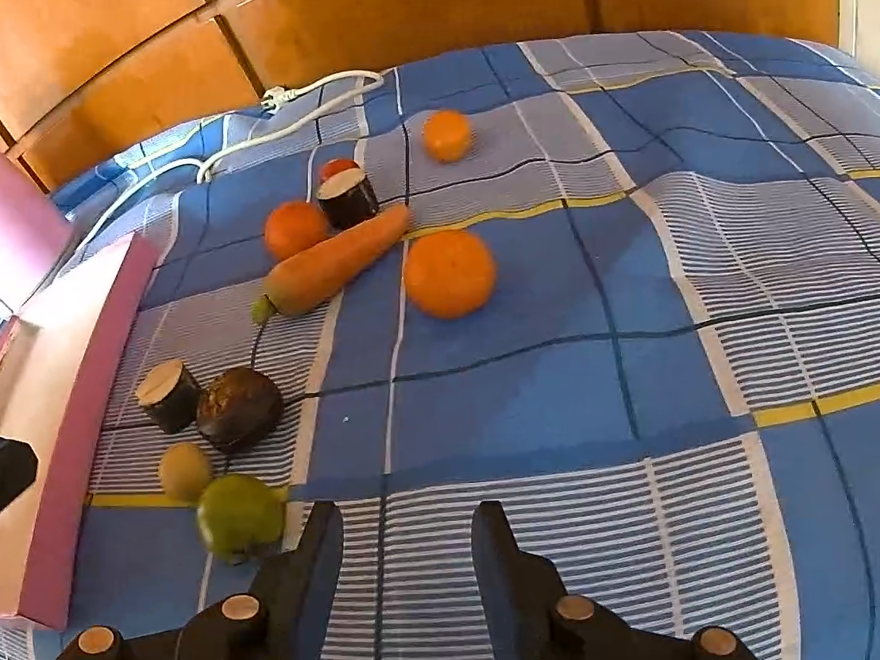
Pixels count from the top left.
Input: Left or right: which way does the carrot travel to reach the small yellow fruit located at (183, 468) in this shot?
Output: left
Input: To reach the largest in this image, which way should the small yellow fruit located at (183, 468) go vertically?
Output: up
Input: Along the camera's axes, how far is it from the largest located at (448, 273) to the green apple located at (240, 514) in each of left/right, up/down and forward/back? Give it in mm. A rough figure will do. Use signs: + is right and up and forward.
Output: [-76, -92, -39]
